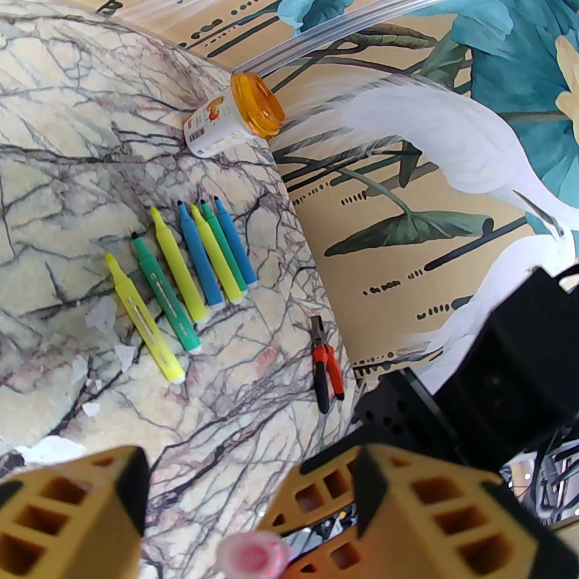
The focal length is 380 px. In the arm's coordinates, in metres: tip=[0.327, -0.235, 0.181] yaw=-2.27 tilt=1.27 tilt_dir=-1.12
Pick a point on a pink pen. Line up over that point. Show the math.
Pink pen: at (259, 553)
Spot straight below the gripper: (9, 449)
Offset right in the picture ≈ 0.022 m
Offset up in the picture ≈ -0.032 m
Picture right, in the arm's axes = (cos(yaw), sin(yaw)) = (cos(-2.27), sin(-2.27)) = (-0.644, -0.765)
Picture up, in the arm's axes = (-sin(yaw), cos(yaw)) = (0.765, -0.644)
Move = offset right × picture right + offset up × picture up = 0.022 × (-0.644, -0.765) + (-0.032) × (0.765, -0.644) = (-0.039, 0.004) m
New position = tip + move = (0.327, -0.235) + (-0.039, 0.004) = (0.288, -0.231) m
Distance to move = √((-0.039)² + 0.004²) = 0.039 m
Lined up before moving (within 0.02 m)? 0.039 ≥ 0.02, so no
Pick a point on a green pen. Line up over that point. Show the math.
Green pen: at (164, 292)
Spot straight below the gripper: (9, 449)
Offset right in the picture ≈ 0.107 m
Offset up in the picture ≈ 0.160 m
Picture right, in the arm's axes = (cos(yaw), sin(yaw)) = (cos(-2.27), sin(-2.27)) = (-0.644, -0.765)
Picture up, in the arm's axes = (-sin(yaw), cos(yaw)) = (0.765, -0.644)
Move = offset right × picture right + offset up × picture up = 0.107 × (-0.644, -0.765) + 0.160 × (0.765, -0.644) = (0.053, -0.185) m
New position = tip + move = (0.327, -0.235) + (0.053, -0.185) = (0.380, -0.420) m
Distance to move = √(0.053² + (-0.185)²) = 0.192 m
Lined up before moving (within 0.02 m)? 0.192 ≥ 0.02, so no
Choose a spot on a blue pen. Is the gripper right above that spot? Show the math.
Blue pen: at (209, 284)
Spot straight below the gripper: (9, 449)
Offset right in the picture ≈ 0.166 m
Offset up in the picture ≈ 0.200 m
Picture right, in the arm's axes = (cos(yaw), sin(yaw)) = (cos(-2.27), sin(-2.27)) = (-0.644, -0.765)
Picture up, in the arm's axes = (-sin(yaw), cos(yaw)) = (0.765, -0.644)
Move = offset right × picture right + offset up × picture up = 0.166 × (-0.644, -0.765) + 0.200 × (0.765, -0.644) = (0.046, -0.256) m
New position = tip + move = (0.327, -0.235) + (0.046, -0.256) = (0.373, -0.491) m
Distance to move = √(0.046² + (-0.256)²) = 0.260 m
Lined up (within 0.02 m)? 0.260 ≥ 0.02, so no
